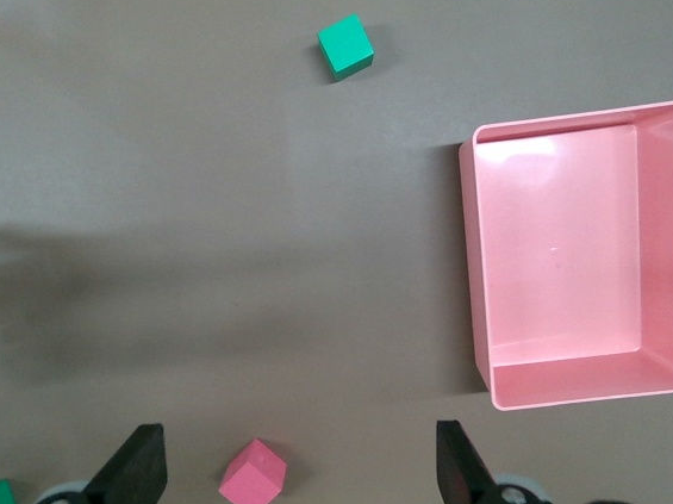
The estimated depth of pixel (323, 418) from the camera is 643 mm.
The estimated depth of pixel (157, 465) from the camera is 142 mm.
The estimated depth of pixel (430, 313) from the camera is 619 mm.
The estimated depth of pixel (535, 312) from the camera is 615 mm.
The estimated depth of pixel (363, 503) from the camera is 661 mm.
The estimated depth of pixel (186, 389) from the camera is 641 mm.
